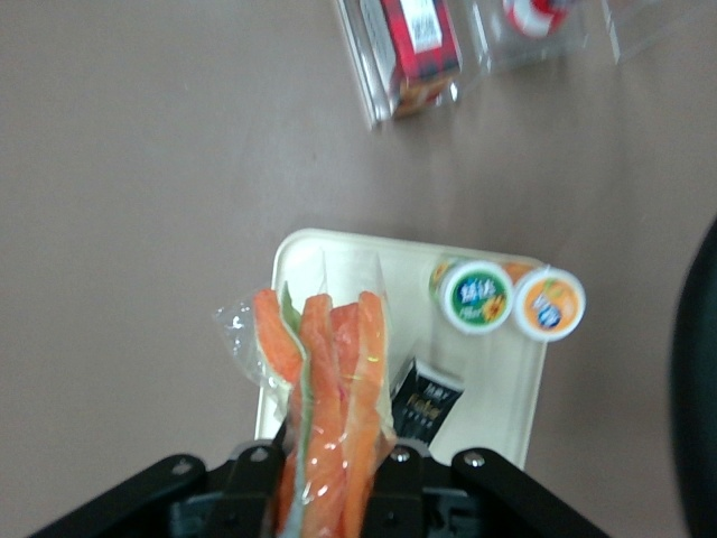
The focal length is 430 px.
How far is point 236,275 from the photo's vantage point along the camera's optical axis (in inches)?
16.11

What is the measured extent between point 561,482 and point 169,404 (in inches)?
15.88

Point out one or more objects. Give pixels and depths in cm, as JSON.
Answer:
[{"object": "sandwich", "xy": [333, 369], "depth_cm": 14.6}, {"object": "tray", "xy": [337, 254], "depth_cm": 40.7}]

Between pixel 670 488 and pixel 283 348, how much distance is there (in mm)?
484

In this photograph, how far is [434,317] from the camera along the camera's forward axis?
0.415 m

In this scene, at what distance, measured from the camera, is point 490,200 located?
40.5 centimetres

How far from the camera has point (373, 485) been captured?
98mm

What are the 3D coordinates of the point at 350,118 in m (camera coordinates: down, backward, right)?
(-0.139, -0.395, -0.012)

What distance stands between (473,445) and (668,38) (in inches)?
16.68

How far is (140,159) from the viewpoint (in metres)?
0.396

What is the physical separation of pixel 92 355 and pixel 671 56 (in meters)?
0.613

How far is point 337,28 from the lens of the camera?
0.386m

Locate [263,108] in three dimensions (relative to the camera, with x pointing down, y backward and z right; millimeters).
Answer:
(-147, -392, -91)

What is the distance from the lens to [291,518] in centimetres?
10.4

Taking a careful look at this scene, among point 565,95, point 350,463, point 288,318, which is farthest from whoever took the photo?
point 565,95

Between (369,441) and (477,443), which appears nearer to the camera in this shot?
(369,441)

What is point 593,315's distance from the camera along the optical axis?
419 mm
